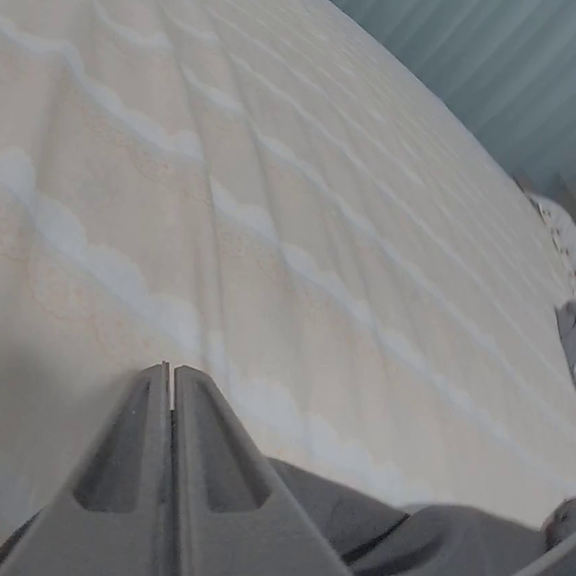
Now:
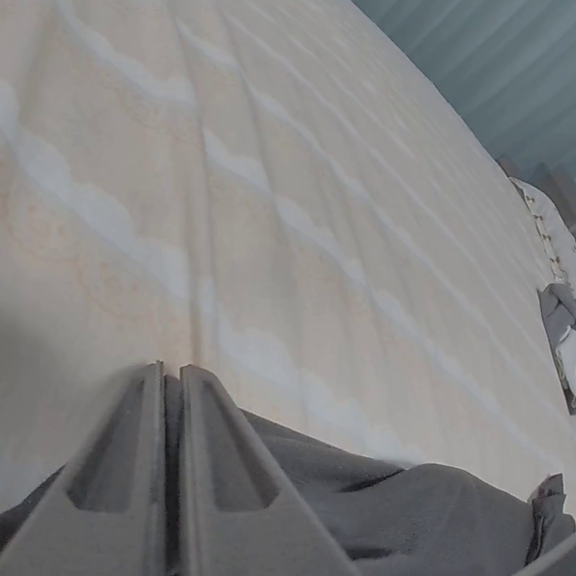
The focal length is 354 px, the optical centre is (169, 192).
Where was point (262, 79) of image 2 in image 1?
[268, 122]
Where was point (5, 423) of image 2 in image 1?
[31, 469]
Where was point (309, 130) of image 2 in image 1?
[315, 171]
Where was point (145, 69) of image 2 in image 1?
[154, 123]
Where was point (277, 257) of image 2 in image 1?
[283, 305]
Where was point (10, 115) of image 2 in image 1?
[27, 181]
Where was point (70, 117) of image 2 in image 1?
[83, 180]
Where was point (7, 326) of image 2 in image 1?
[30, 383]
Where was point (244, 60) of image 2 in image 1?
[251, 103]
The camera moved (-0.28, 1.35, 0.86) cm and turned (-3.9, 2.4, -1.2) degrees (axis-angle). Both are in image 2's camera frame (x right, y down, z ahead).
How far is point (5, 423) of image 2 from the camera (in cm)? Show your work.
Match in image 1: (31, 469)
Lens distortion: too large to triangulate
Estimated depth ≈ 7.3 cm
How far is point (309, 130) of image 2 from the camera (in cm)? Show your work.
Match in image 1: (315, 171)
Lens distortion: too large to triangulate
Estimated depth ≈ 23.5 cm
